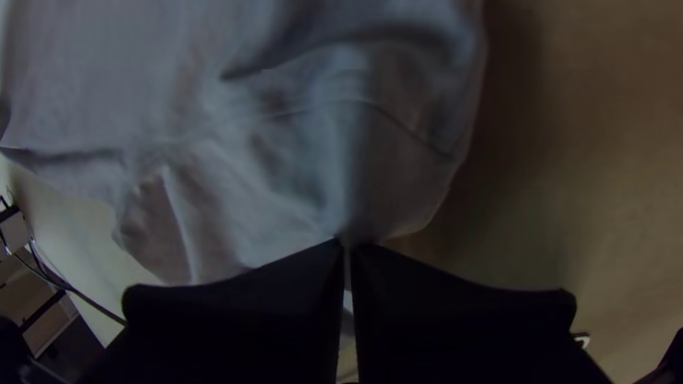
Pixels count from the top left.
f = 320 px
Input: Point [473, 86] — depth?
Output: Around 10.3 centimetres
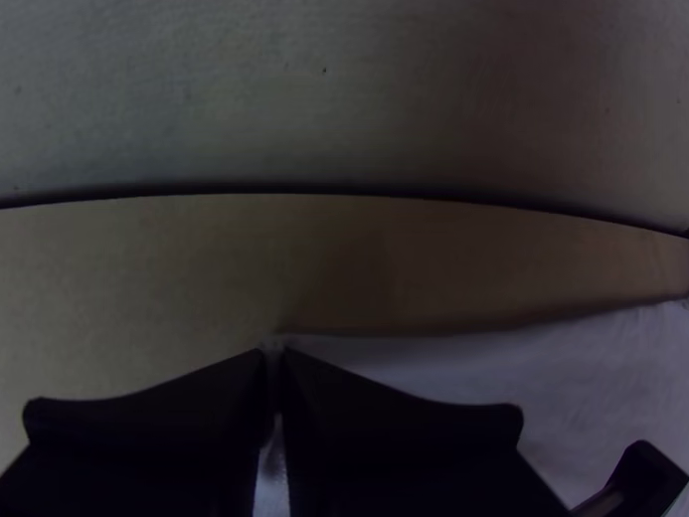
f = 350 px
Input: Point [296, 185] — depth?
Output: Around 17.0 centimetres
